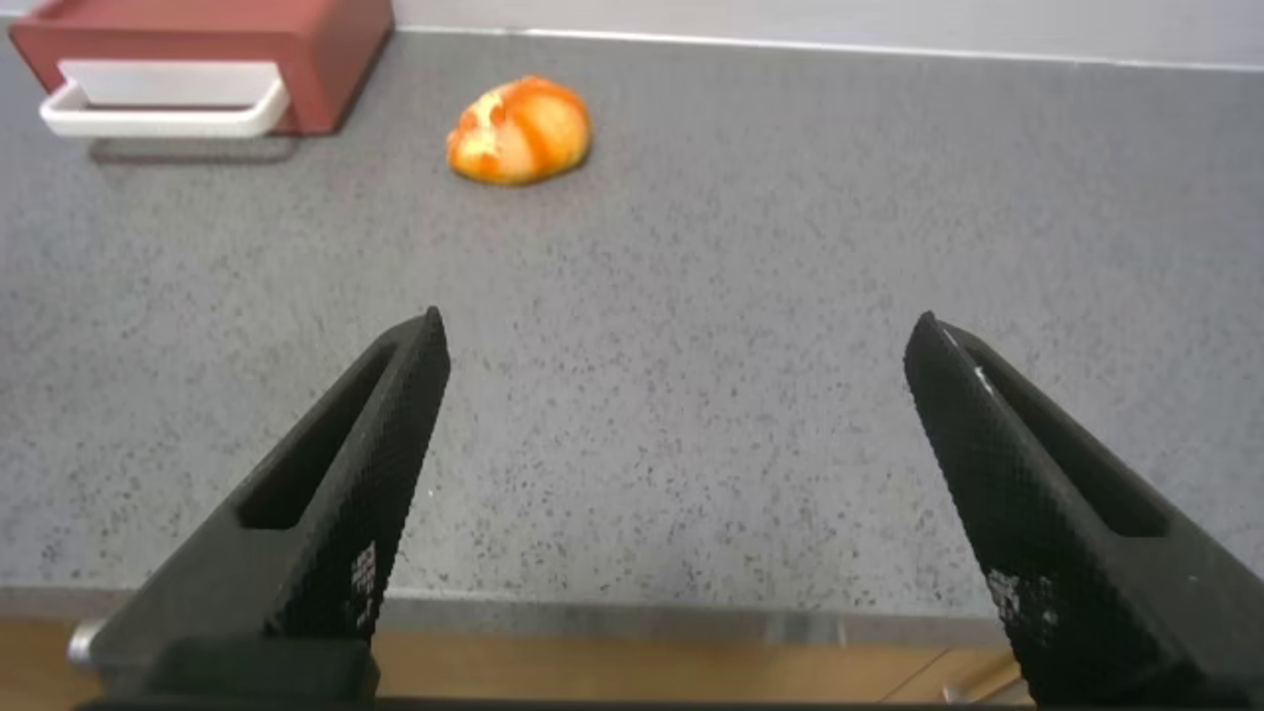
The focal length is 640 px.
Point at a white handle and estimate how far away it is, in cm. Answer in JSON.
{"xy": [129, 81], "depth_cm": 45.1}
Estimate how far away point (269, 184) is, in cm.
45.3
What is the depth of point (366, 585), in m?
0.087
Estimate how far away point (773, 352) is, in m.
0.359
